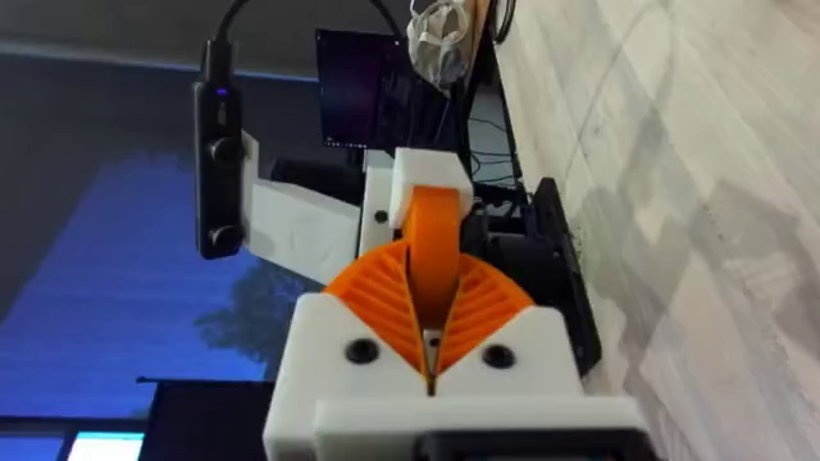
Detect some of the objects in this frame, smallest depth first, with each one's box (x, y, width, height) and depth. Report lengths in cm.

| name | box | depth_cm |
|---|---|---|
| clear plastic bag | [407, 0, 66, 91] | 134.2 |
| black monitor | [138, 380, 136, 81] | 162.7 |
| black monitor | [316, 29, 132, 121] | 191.6 |

